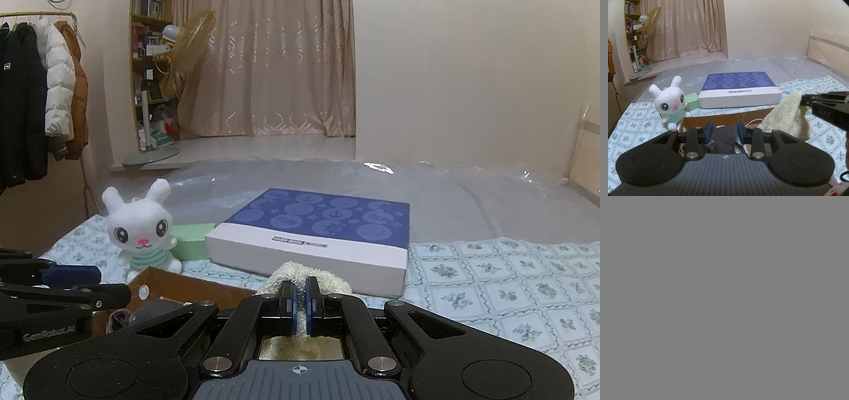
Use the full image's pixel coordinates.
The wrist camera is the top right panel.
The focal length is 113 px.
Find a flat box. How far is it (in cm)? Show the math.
Location: (739, 90)
Endpoints: (700, 91), (778, 88)
Apparent span = √((778 − 700)² + (91 − 88)²) = 78 px
Real span ≈ 35.1 cm
Distance = focal length × real span ÷ apparent span = 113 × 35.1 ÷ 78 = 50.9 cm
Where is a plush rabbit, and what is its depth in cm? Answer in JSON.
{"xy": [671, 104], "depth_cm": 34.3}
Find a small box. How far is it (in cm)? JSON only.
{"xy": [692, 100], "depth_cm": 47.3}
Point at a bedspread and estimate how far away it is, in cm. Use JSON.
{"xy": [635, 120], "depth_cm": 41.4}
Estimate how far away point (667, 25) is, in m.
1.465
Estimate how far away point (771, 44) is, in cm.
117.2
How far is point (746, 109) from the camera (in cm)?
45.6
